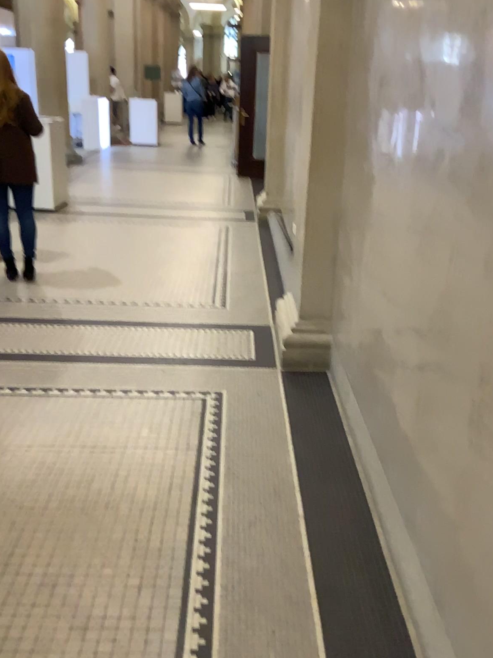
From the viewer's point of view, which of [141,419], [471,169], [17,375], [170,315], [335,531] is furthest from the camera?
[170,315]

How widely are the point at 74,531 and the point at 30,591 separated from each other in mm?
301

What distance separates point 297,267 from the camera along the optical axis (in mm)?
3752

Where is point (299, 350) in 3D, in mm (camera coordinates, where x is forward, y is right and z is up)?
(3824, 303, -121)

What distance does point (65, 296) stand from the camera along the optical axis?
16.0ft

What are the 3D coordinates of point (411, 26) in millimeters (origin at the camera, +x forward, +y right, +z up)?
(2104, 517, 949)

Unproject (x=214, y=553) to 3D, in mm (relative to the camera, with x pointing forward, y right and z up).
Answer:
(2325, -110, -766)

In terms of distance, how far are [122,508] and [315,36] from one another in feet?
7.82

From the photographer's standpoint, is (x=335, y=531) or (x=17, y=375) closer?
(x=335, y=531)

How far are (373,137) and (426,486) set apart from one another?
4.61 ft

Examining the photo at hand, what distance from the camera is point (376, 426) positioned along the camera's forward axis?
8.13 ft

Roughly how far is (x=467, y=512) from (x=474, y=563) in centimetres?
11

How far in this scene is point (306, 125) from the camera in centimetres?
347

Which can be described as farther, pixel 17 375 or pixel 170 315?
pixel 170 315

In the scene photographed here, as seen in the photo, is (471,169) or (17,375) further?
(17,375)

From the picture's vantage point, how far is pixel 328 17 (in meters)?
3.21

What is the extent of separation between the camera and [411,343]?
2044mm

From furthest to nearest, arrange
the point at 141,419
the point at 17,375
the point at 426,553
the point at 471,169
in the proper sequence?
the point at 17,375
the point at 141,419
the point at 426,553
the point at 471,169

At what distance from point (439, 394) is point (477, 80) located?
2.56 ft

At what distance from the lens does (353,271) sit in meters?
2.88

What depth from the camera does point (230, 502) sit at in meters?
2.60

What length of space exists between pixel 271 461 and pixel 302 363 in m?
1.00

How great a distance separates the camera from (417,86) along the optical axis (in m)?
2.02
